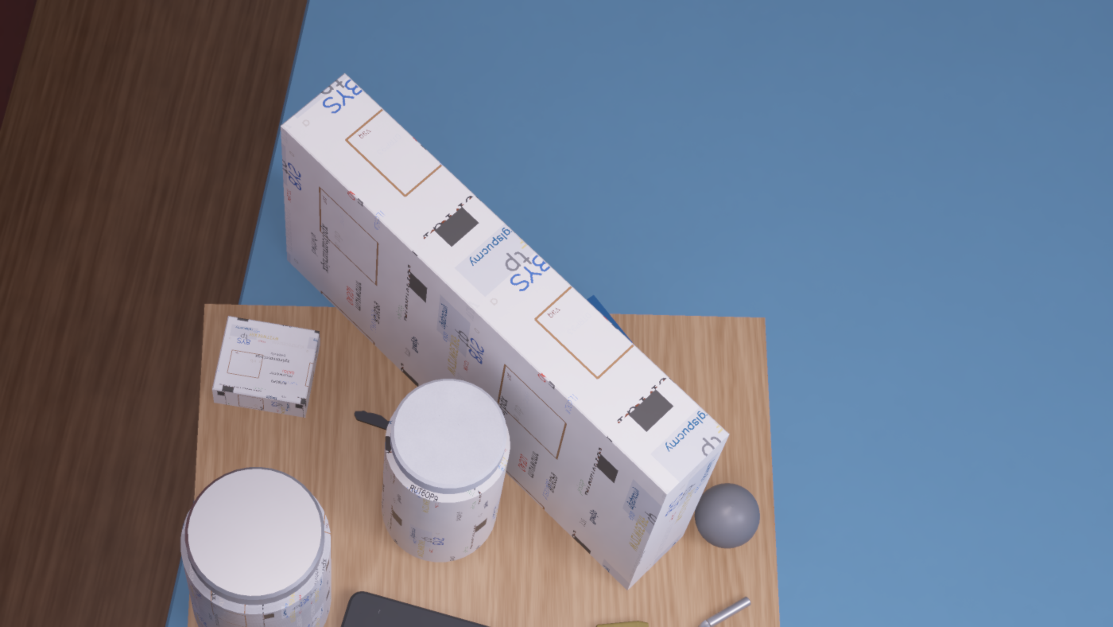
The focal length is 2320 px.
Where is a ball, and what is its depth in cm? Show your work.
Location: (727, 516)
Edges: (727, 483), (727, 548)
Apparent size = 548 - 483 = 65 px
True size ≈ 4.2 cm
Depth = focal length × true size / apparent size = 2320 × 4.2 / 65 = 149.9 cm
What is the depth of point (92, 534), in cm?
219.2
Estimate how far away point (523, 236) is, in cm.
161.2
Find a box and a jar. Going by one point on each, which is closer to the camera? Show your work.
Box: pixel (266, 367), depth ≈ 153.0 cm
Jar: pixel (257, 552), depth ≈ 135.9 cm
Compare the depths: 135.9 < 153.0
Closer to the camera: jar
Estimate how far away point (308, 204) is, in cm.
146.9
